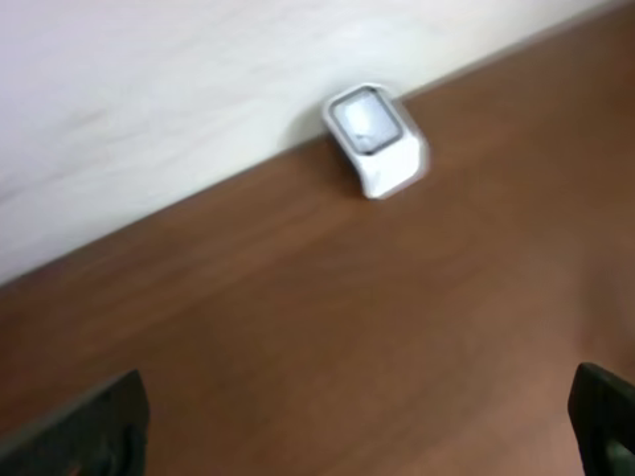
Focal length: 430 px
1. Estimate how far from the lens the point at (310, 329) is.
50.7 centimeters.
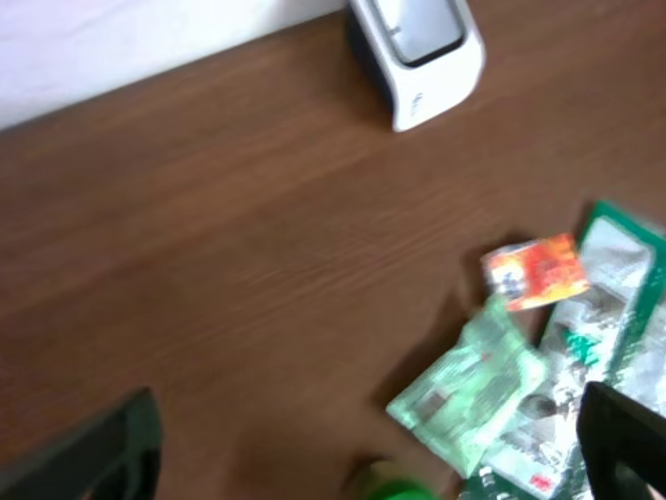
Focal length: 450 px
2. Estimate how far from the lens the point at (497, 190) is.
41.3 centimeters.
